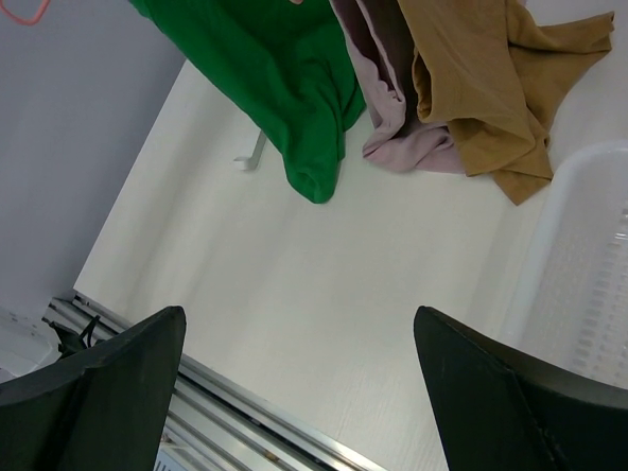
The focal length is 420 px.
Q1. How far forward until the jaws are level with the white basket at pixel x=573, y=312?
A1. 4.8 inches from the fingertips.

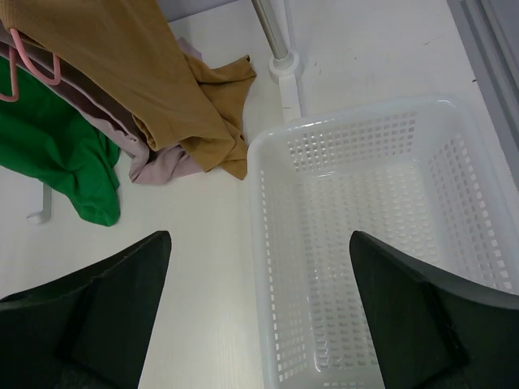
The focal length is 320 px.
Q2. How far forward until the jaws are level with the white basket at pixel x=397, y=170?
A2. 9.5 inches from the fingertips.

